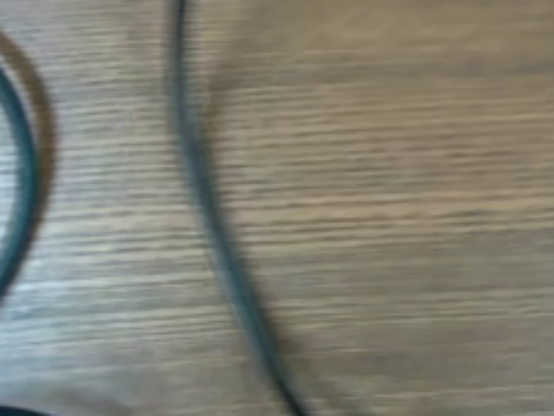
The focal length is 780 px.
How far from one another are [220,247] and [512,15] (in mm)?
122

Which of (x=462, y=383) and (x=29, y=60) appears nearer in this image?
(x=462, y=383)

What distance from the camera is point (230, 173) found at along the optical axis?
254mm

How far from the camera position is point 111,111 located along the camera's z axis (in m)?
0.260

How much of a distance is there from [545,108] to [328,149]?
0.073 metres

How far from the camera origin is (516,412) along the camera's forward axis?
239 millimetres

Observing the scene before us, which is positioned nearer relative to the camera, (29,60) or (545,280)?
(545,280)

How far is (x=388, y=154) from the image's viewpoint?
25.0 cm

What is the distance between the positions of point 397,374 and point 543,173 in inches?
3.15

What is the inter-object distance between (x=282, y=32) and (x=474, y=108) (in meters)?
0.068

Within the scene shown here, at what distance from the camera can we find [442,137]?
0.814 ft

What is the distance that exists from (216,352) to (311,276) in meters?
0.037

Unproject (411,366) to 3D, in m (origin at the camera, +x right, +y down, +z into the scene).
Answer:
(0.043, 0.050, 0.244)

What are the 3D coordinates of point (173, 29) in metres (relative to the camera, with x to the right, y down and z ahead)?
(-0.032, -0.058, 0.260)

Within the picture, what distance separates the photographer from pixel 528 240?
0.243m

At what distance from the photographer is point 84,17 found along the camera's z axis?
0.263m

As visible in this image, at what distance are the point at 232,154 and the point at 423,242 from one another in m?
0.067

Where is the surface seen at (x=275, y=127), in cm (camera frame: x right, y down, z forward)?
(0.1, -2.6, 25.4)

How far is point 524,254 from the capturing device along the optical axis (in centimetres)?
24.3

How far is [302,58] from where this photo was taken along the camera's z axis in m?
0.255
